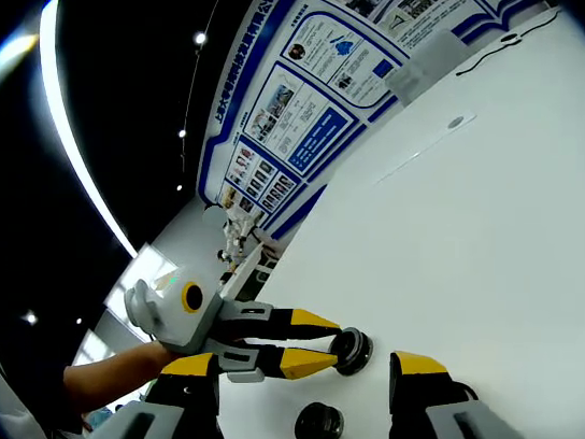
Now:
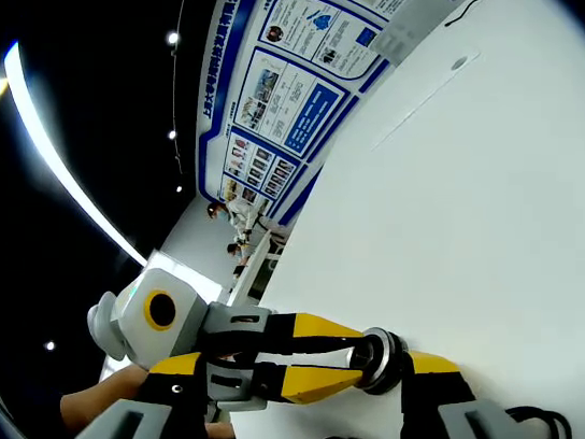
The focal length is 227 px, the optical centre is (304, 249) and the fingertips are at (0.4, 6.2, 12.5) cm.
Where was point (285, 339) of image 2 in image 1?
[285, 325]
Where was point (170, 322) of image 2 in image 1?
[198, 307]
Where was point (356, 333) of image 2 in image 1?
[336, 325]
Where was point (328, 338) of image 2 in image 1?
[316, 326]
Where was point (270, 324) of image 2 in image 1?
[273, 315]
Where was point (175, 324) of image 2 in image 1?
[201, 309]
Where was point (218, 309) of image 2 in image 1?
[230, 303]
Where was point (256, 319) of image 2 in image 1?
[262, 311]
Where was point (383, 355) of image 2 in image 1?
[354, 345]
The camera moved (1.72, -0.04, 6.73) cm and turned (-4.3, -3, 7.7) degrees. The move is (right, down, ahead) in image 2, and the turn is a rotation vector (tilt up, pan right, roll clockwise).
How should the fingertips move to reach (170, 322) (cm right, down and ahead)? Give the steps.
In image 1: (198, 307)
Lens distortion: too large to triangulate
Depth by eye ≈ 13.1 cm
Right of the camera ≈ -9.2 cm
Down from the camera ≈ 5.0 cm
From the fingertips = (right, down, depth) - fingertips = (-9.2, 5.0, 13.1) - (0.4, 6.2, 12.5) = (-9.6, -1.2, 0.6) cm
Is that point where the fingertips would close? no
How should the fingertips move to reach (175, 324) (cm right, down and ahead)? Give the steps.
In image 1: (201, 309)
Lens distortion: too large to triangulate
Depth by eye ≈ 13.4 cm
Right of the camera ≈ -9.0 cm
Down from the camera ≈ 5.2 cm
From the fingertips = (right, down, depth) - fingertips = (-9.0, 5.2, 13.4) - (0.4, 6.2, 12.5) = (-9.4, -1.0, 0.9) cm
Is that point where the fingertips would close? no
